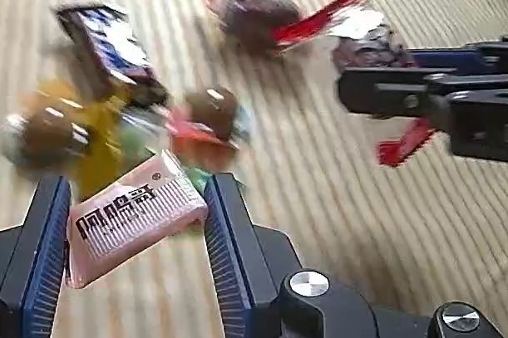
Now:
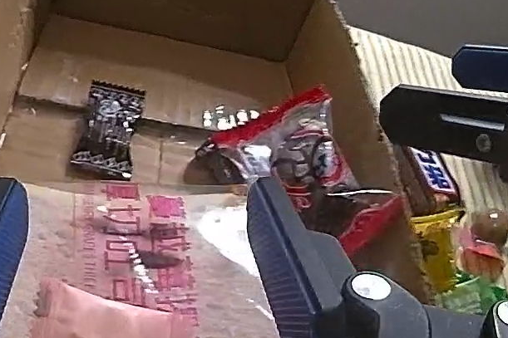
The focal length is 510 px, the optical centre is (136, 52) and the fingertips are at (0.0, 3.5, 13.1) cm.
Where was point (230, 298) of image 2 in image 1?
out of view
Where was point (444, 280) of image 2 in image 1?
[118, 171]
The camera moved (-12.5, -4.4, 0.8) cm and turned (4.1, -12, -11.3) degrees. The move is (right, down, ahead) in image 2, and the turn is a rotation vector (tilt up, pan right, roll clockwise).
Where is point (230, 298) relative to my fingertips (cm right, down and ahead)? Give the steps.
In image 1: out of view, so can't triangulate
Depth by eye ≈ 15.4 cm
Right of the camera ≈ 3.2 cm
Down from the camera ≈ 8.2 cm
Offset = (right, down, depth) − fingertips = (3.2, 8.2, 15.4) − (0.0, 3.5, 13.1) = (3.2, 4.7, 2.3) cm
Is that point where the fingertips would close? no
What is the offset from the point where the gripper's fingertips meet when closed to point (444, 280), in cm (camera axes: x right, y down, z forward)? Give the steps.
In image 1: (118, 171)
Lens distortion: too large to triangulate
Depth by eye ≈ 19.5 cm
Right of the camera ≈ 14.9 cm
Down from the camera ≈ 11.1 cm
Offset = (right, down, depth) − fingertips = (14.9, 11.1, 19.5) − (0.0, 3.5, 13.1) = (14.9, 7.6, 6.4) cm
Is that point where the fingertips would close? no
